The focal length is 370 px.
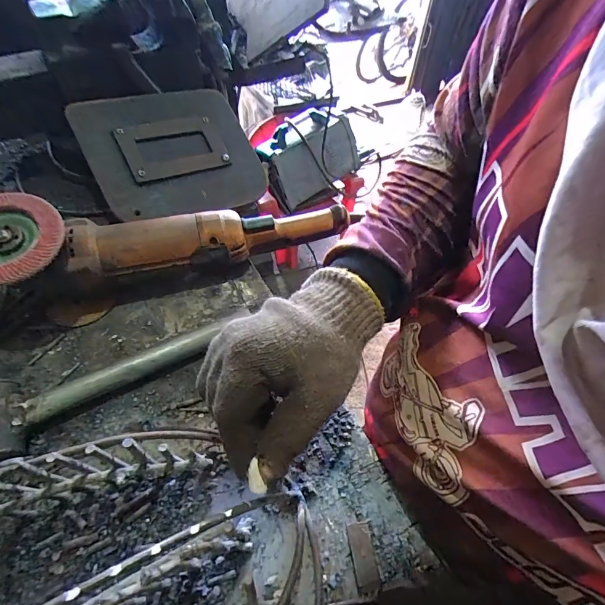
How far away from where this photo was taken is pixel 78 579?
0.259 meters

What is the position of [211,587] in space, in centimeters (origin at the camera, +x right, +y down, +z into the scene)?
(-6.3, 19.8, 25.5)

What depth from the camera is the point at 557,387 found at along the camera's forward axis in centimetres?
14.9

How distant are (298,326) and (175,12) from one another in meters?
0.453

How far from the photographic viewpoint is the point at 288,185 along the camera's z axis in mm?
1449

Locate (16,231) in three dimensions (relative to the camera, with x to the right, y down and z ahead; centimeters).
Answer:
(-26.1, -6.5, 33.6)

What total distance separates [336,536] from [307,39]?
1279 millimetres

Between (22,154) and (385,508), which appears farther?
(22,154)

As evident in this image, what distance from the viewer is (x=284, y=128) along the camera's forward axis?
1.378 meters

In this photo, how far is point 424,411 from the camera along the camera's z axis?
0.814ft

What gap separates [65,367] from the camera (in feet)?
1.190

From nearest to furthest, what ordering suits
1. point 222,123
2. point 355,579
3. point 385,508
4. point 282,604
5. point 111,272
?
point 282,604 < point 355,579 < point 385,508 < point 111,272 < point 222,123

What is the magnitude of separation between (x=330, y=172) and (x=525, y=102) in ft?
4.545

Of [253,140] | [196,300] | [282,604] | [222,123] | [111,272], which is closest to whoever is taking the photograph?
[282,604]

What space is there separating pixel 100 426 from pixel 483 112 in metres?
0.394

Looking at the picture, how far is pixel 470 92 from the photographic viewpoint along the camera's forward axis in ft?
0.836

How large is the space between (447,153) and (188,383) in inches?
12.07

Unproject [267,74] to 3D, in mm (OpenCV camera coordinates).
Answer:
(-108, -705, 1135)

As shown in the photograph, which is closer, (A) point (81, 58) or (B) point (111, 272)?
(B) point (111, 272)

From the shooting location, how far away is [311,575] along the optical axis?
260 mm

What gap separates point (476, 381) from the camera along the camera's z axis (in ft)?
0.732

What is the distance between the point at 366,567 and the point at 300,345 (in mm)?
172

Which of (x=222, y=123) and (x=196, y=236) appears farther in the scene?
(x=222, y=123)
